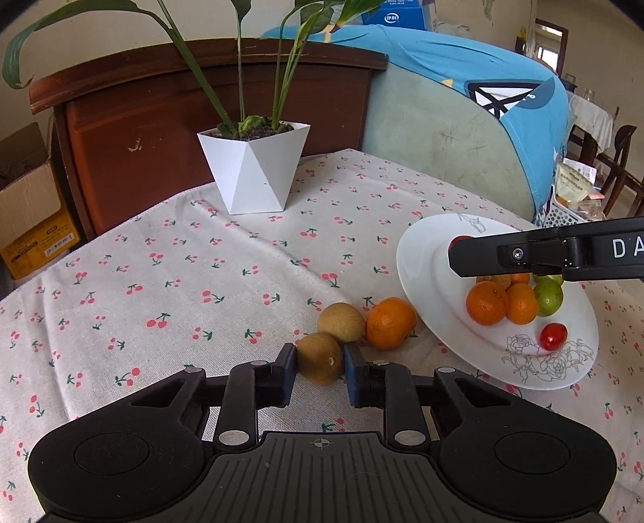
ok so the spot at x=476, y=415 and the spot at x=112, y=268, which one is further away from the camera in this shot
The spot at x=112, y=268, it's more distant.

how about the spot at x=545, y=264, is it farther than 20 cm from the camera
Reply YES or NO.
NO.

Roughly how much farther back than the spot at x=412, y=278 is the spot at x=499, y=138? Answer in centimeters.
13 cm more distance.

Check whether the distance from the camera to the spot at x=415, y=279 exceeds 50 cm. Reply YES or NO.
NO.

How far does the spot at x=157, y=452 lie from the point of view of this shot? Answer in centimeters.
Somewhere near 5 cm.

